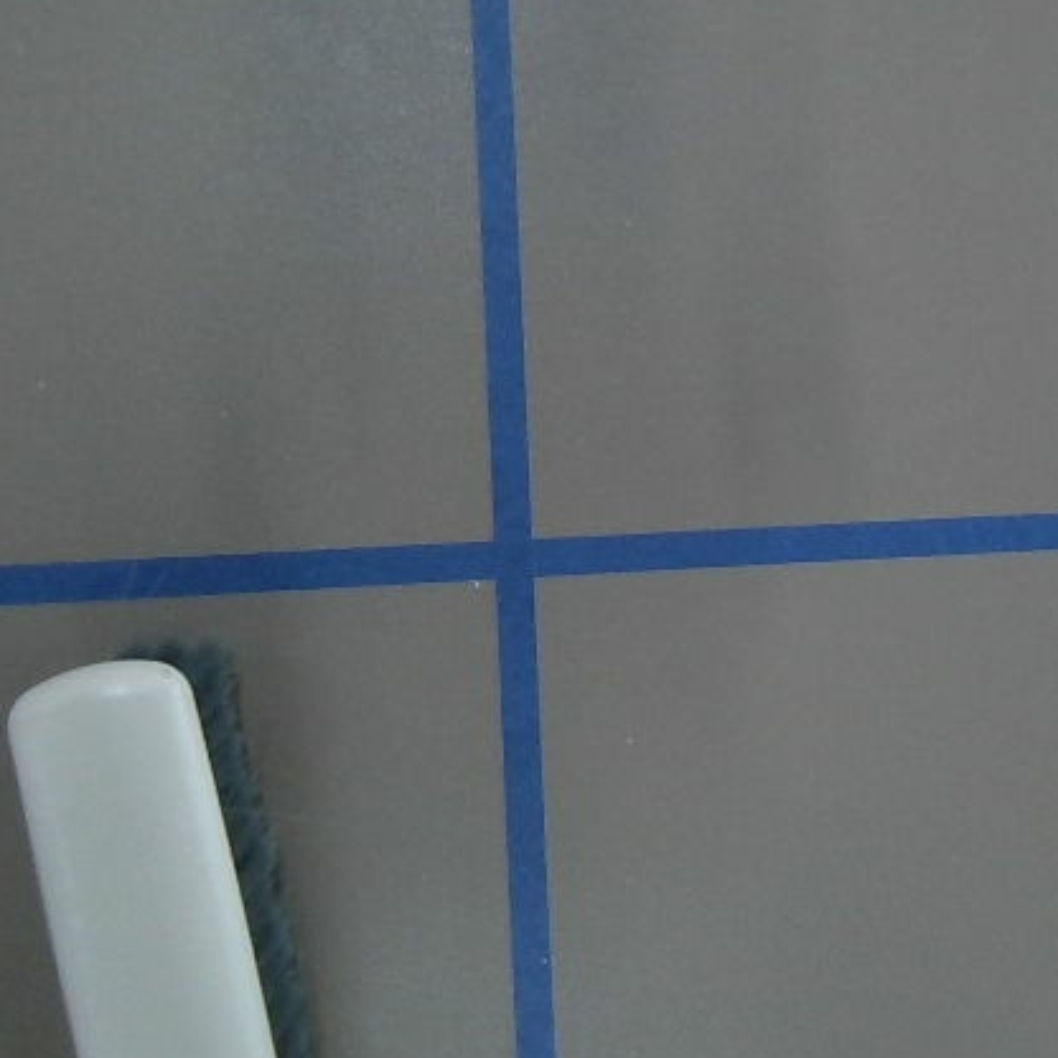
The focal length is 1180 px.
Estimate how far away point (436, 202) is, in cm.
29.9
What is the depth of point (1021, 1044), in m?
0.309
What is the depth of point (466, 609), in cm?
29.8
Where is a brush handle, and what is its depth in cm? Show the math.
Position in the image: (130, 845)
Edge pixels: (51, 939), (240, 897)
Size in pixels = √((240 − 51)² + (939 − 897)²) = 194 px
True size ≈ 3.8 cm
Depth = focal length × true size / size in pixels = 1180 × 3.8 / 194 = 23.1 cm
